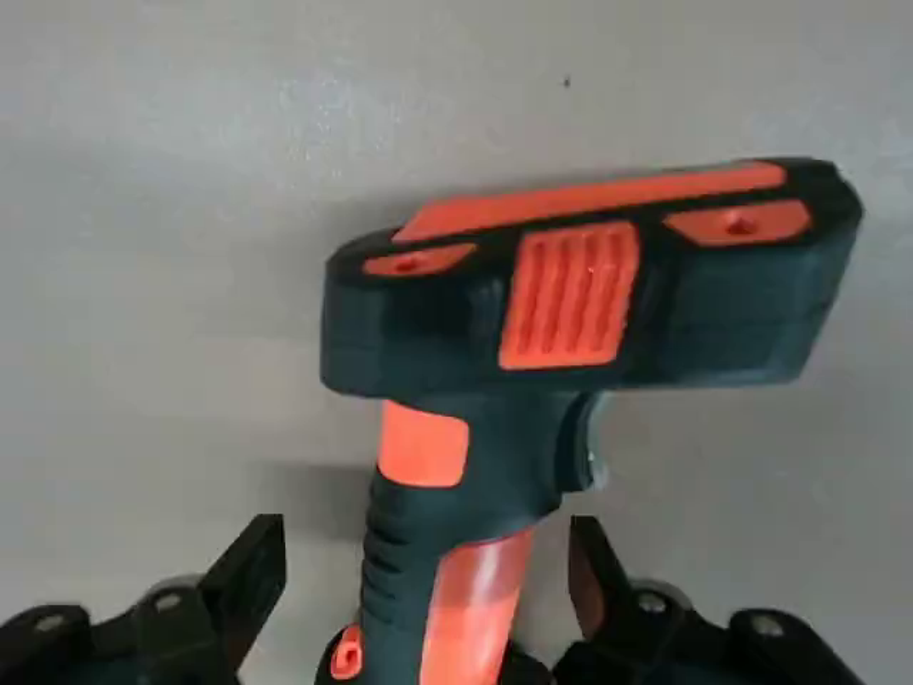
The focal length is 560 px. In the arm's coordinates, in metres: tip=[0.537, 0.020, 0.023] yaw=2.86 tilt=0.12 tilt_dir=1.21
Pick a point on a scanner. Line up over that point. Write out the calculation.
Scanner: at (571, 294)
Where the gripper would land: (429, 529)
Offset right in the image ~ 0.029 m
Offset up in the image ~ 0.073 m
Image right, in the arm's axes = (cos(yaw), sin(yaw)) = (cos(2.86), sin(2.86)) = (-0.961, 0.278)
Image up, in the arm's axes = (-sin(yaw), cos(yaw)) = (-0.278, -0.961)
Move = offset right * image right + offset up * image up = 0.029 * (-0.961, 0.278) + 0.073 * (-0.278, -0.961) = (-0.048, -0.062) m
New position = tip + move = (0.537, 0.020) + (-0.048, -0.062) = (0.489, -0.042) m
Distance to move = sqrt((-0.048)**2 + (-0.062)**2) = 0.078 m
Lined up before moving (within 0.02 m)? 0.078 >= 0.02, so no
